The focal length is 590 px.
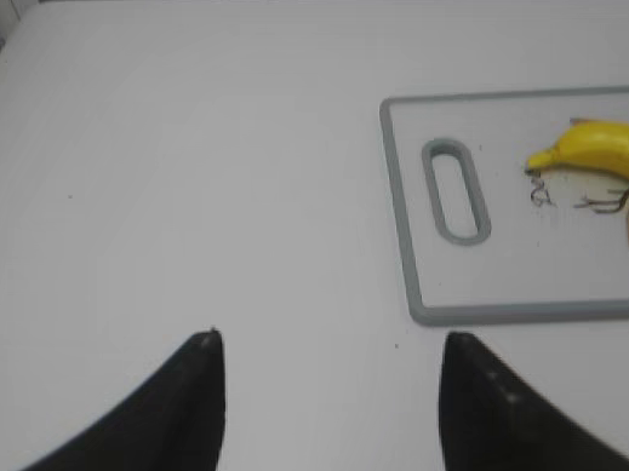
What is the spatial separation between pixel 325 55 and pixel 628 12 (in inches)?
12.63

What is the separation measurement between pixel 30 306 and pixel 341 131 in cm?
27.8

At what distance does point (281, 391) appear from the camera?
364mm

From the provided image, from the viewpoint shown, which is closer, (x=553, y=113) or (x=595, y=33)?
(x=553, y=113)

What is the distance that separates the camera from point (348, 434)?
34.6 centimetres

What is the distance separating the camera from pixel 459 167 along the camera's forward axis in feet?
1.576

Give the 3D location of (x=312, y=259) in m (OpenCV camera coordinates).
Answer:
(-0.002, 0.017, 0.428)

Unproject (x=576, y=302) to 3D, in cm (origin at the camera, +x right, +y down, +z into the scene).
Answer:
(17.2, 4.4, 39.2)

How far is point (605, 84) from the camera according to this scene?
54.2 cm

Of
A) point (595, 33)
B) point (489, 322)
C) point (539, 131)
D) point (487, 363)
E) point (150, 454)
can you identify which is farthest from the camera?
point (595, 33)

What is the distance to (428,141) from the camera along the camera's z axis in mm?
498

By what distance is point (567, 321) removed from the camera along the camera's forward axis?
0.391 m

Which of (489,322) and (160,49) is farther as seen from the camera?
(160,49)

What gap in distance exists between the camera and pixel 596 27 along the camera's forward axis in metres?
0.601

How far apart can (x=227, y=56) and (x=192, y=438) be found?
54.9cm

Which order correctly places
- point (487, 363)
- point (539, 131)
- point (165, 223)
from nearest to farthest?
point (487, 363)
point (165, 223)
point (539, 131)

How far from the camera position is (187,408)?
3.58 inches

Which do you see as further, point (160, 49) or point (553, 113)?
point (160, 49)

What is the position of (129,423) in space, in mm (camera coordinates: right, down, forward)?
(-25, 26, 83)

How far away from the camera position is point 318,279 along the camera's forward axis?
1.367 feet

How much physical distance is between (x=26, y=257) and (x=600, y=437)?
397 millimetres

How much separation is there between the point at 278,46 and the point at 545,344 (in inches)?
15.39

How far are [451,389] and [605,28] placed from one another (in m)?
0.606
